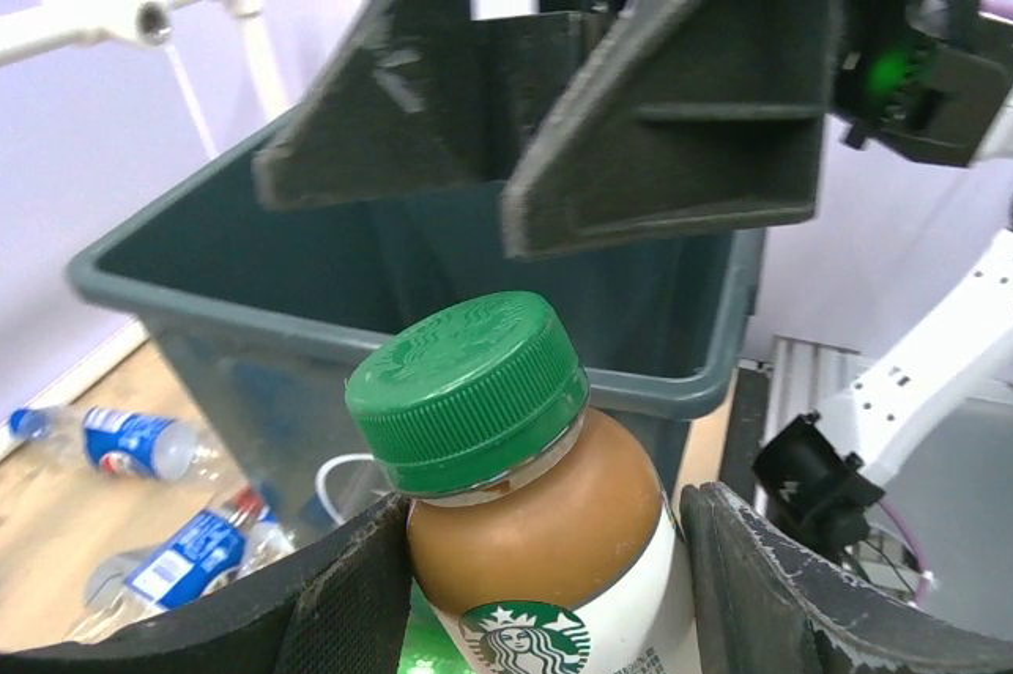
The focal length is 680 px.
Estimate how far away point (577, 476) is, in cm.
12.4
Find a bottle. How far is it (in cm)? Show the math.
Location: (547, 536)
Edge pixels: (421, 589), (660, 489)
Apparent size = √((660 - 421)² + (589 - 489)²) = 259 px
Physical size ≈ 5.0 cm
Depth = focal length × physical size / apparent size = 680 × 5.0 / 259 = 13.1 cm
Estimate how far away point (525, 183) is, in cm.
12.6
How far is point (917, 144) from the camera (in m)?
0.265
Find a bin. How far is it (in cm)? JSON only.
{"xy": [263, 282], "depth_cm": 43.6}
